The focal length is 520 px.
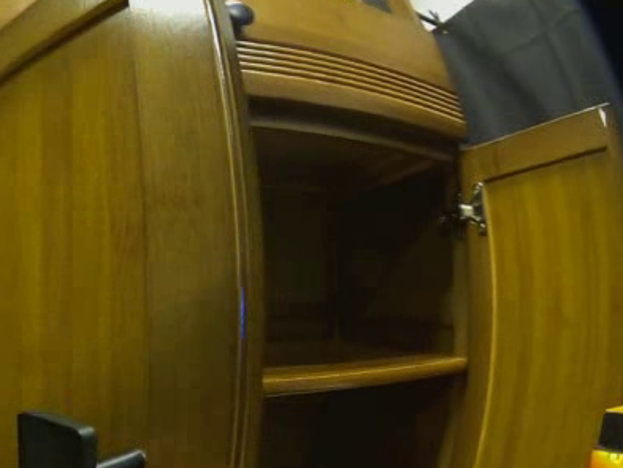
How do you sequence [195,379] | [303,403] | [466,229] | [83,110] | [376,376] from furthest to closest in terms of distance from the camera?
1. [303,403]
2. [466,229]
3. [376,376]
4. [83,110]
5. [195,379]

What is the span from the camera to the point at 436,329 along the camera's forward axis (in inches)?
23.00

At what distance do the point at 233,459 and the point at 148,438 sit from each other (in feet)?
0.119

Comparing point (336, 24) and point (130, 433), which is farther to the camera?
point (336, 24)

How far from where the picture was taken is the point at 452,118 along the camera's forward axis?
50.1 cm

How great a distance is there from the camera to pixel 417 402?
0.583 m

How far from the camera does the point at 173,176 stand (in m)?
0.173

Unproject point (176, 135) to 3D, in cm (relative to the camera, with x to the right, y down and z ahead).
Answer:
(-4.6, -4.0, 17.4)

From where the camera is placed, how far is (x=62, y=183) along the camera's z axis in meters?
0.202

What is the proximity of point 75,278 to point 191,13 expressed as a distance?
0.132 meters

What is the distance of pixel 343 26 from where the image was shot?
455 millimetres

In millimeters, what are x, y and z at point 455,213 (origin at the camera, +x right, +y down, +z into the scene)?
(169, -30, 560)

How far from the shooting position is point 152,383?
0.536ft

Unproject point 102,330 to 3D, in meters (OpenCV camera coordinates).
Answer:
(-0.080, 0.043, 0.179)

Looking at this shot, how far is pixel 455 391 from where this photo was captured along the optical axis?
1.713 feet

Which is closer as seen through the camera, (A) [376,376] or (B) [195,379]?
(B) [195,379]

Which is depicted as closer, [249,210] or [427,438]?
[249,210]

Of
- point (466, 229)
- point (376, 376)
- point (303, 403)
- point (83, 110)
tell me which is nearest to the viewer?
point (83, 110)

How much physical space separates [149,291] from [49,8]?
0.568 feet

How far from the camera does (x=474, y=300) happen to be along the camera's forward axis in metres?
0.522

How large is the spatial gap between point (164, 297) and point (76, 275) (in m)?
0.051

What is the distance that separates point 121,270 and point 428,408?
484mm
